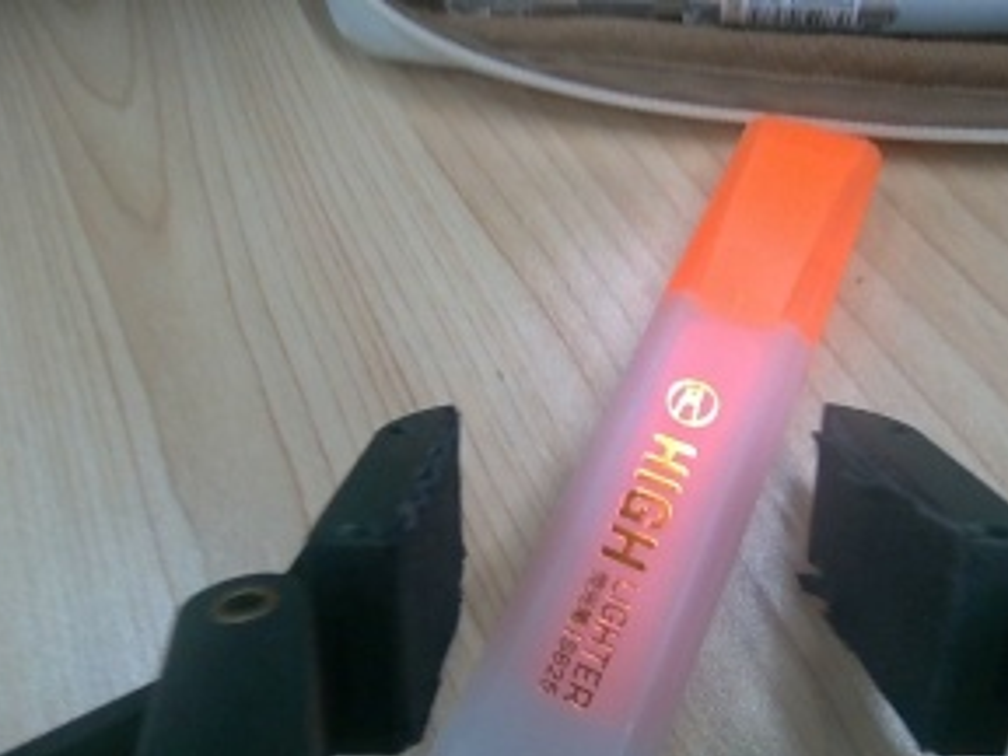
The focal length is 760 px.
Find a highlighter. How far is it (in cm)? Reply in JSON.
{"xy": [551, 740], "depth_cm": 8.8}
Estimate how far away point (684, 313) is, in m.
0.11
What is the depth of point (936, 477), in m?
0.07
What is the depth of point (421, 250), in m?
0.14
